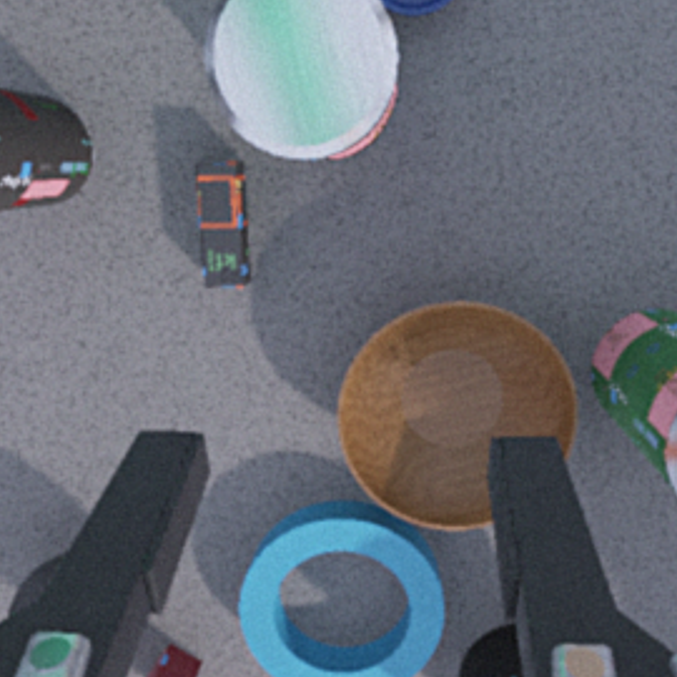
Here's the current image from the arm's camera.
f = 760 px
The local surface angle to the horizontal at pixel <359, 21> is 1°.
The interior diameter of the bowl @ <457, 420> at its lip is 11.5 centimeters.
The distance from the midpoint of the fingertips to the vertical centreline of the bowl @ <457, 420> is 8.5 centimeters.
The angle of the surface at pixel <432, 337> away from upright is 51°.
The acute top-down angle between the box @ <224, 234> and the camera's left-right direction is 88°.
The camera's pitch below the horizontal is 76°.
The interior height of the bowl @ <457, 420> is 3.4 centimeters.
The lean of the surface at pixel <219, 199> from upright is 90°.
